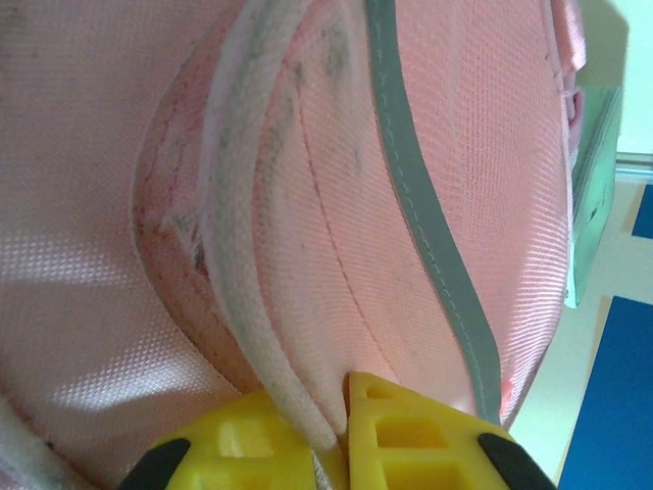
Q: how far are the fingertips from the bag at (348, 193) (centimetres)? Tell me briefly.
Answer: Around 4.7 centimeters to the bag at (348, 193).
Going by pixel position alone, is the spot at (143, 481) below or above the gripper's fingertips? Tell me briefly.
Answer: In the image, the spot at (143, 481) is below the gripper's fingertips.
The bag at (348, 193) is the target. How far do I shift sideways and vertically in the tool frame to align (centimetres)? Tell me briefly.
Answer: Go 0.3 centimeters right and 4.5 centimeters up.
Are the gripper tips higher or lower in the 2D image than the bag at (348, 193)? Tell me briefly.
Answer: The gripper tips are lower in the 2D image.
